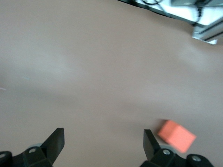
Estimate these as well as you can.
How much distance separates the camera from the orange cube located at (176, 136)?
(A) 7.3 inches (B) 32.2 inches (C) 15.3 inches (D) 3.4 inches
C
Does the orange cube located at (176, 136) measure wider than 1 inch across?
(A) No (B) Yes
B
